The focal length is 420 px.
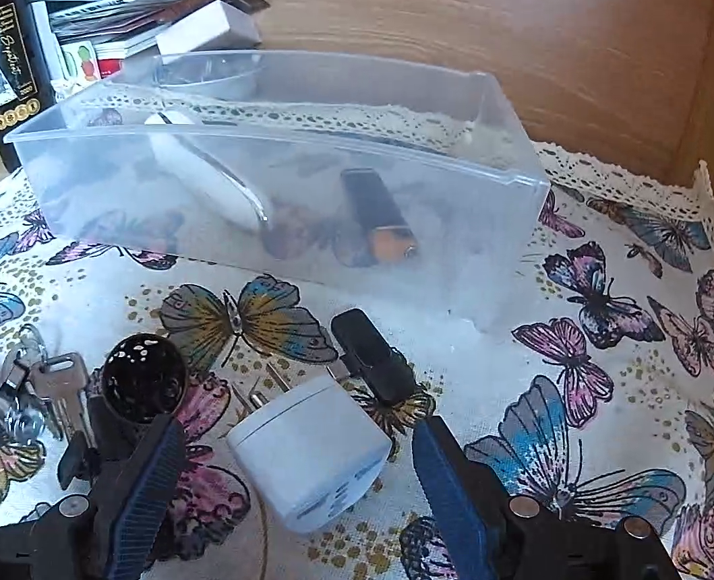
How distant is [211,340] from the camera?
0.164m

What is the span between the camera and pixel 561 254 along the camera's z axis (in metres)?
0.226

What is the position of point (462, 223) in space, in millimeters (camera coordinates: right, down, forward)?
(40, -25, 151)

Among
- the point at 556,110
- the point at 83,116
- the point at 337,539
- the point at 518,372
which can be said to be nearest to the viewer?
the point at 337,539

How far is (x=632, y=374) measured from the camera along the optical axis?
0.554 ft

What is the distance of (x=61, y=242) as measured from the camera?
0.664ft

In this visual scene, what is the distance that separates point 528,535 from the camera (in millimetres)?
65

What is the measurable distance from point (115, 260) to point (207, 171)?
0.082 meters

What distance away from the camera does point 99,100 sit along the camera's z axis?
221mm

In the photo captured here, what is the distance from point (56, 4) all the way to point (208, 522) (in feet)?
1.429

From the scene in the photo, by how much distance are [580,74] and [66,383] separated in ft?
1.447

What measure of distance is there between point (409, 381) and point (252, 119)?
10.42 inches

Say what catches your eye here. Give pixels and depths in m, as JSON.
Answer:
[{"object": "butterfly cloth", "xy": [611, 415], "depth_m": 0.152}, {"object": "white plug adapter", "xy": [311, 460], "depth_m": 0.096}]

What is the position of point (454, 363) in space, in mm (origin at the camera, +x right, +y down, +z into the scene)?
(40, 29, 166)

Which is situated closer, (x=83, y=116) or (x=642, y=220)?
(x=83, y=116)

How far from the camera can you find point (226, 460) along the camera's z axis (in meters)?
0.127

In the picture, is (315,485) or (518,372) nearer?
(315,485)

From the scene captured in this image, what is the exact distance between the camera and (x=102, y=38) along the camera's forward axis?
266 millimetres
